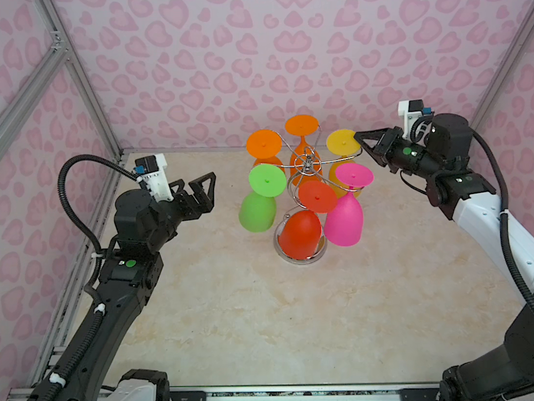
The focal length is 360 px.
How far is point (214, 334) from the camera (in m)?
0.85
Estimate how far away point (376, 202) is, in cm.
109.1
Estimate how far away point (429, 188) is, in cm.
63.3
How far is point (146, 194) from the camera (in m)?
0.59
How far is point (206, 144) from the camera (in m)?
1.25
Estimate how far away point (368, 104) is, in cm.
113.7
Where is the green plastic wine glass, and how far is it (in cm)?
(267, 181), 71.3 cm
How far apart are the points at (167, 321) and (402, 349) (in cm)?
54.9
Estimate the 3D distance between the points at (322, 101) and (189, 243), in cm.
58.0
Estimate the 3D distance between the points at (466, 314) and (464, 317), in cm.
1.2
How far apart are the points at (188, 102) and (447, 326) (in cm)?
92.7
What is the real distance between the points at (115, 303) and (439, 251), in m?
0.83
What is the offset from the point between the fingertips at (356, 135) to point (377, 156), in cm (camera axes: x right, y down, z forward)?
2.2, 4.9, -8.0
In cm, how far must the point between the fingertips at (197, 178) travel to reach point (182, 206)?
10.3
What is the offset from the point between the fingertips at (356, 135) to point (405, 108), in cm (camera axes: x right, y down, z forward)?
8.8, -4.9, -4.9
